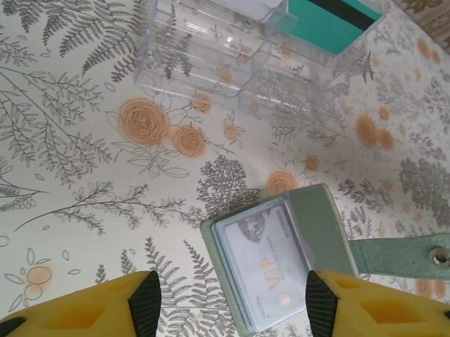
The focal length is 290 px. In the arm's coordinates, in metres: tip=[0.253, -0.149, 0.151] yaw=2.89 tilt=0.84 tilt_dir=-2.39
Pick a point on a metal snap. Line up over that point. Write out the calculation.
Metal snap: at (437, 256)
Spot straight below the gripper: (134, 263)
Gap right in the image ≈ 0.111 m
Gap up in the image ≈ 0.006 m
Image right, in the arm's axes = (cos(yaw), sin(yaw)) = (cos(2.89), sin(2.89)) = (-0.969, 0.249)
Image up, in the arm's axes = (-sin(yaw), cos(yaw)) = (-0.249, -0.969)
Move = gap right × image right + gap up × image up = 0.111 × (-0.969, 0.249) + 0.006 × (-0.249, -0.969) = (-0.109, 0.022) m
Target = tip + move = (0.253, -0.149) + (-0.109, 0.022) = (0.144, -0.127) m
Distance to move = √((-0.109)² + 0.022²) = 0.111 m
Lined up already (within 0.02 m)? 0.111 ≥ 0.02, so no
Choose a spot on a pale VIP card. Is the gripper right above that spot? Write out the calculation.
Pale VIP card: at (266, 268)
Spot straight below the gripper: (134, 263)
Gap right in the image ≈ 0.103 m
Gap up in the image ≈ -0.007 m
Image right, in the arm's axes = (cos(yaw), sin(yaw)) = (cos(2.89), sin(2.89)) = (-0.969, 0.249)
Image up, in the arm's axes = (-sin(yaw), cos(yaw)) = (-0.249, -0.969)
Move = gap right × image right + gap up × image up = 0.103 × (-0.969, 0.249) + (-0.007) × (-0.249, -0.969) = (-0.098, 0.032) m
Target = tip + move = (0.253, -0.149) + (-0.098, 0.032) = (0.155, -0.117) m
Distance to move = √((-0.098)² + 0.032²) = 0.103 m
Lined up (within 0.02 m)? 0.103 ≥ 0.02, so no
